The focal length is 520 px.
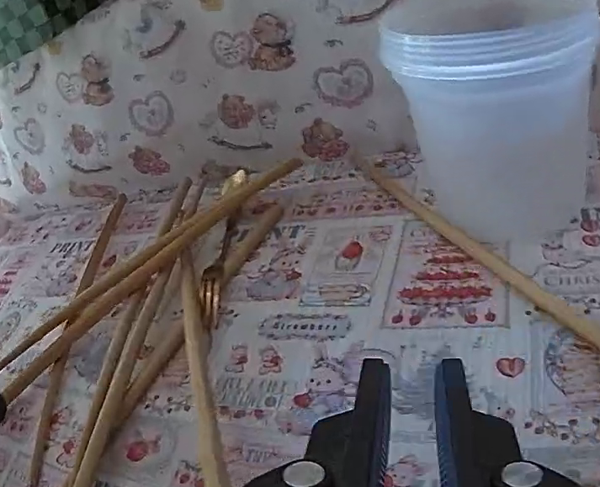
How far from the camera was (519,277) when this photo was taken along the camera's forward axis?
0.669ft

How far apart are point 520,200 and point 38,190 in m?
0.39

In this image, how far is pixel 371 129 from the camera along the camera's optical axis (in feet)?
1.03

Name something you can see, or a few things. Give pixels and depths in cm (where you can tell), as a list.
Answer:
- stacked clear plastic cups (497, 112)
- gold fork (213, 280): 26.9 cm

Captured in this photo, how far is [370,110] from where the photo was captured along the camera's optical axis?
307 millimetres

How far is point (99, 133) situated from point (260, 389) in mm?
244

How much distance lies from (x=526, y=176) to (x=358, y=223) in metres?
0.10

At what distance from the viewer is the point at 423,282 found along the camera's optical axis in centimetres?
22.7

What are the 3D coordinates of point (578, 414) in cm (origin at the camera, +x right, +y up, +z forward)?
(9.2, -6.0, 15.0)

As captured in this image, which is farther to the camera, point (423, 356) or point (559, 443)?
point (423, 356)

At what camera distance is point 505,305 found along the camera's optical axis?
7.88 inches

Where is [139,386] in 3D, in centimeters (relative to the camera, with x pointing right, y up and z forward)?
(-7.9, -6.7, 23.3)

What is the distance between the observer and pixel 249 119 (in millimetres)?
328

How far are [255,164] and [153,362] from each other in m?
0.16

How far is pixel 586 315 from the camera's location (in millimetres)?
180

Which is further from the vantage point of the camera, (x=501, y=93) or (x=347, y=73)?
(x=347, y=73)

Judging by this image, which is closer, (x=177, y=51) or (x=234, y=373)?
(x=234, y=373)

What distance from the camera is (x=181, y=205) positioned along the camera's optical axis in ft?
1.16
